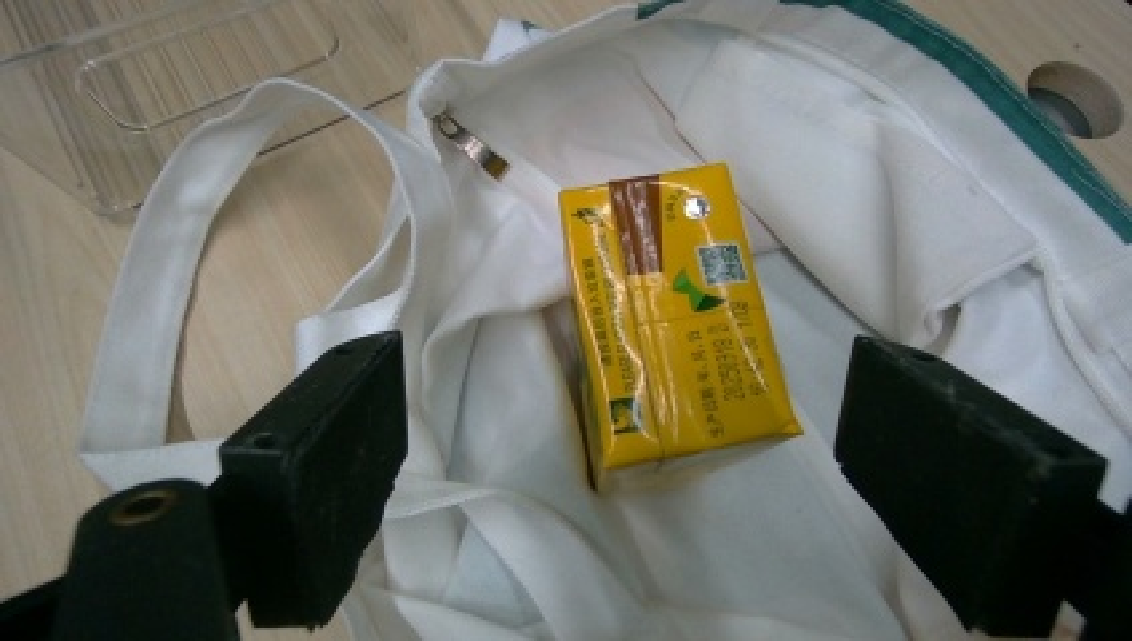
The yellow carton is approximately 38 mm in width.
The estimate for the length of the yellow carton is 61 mm.
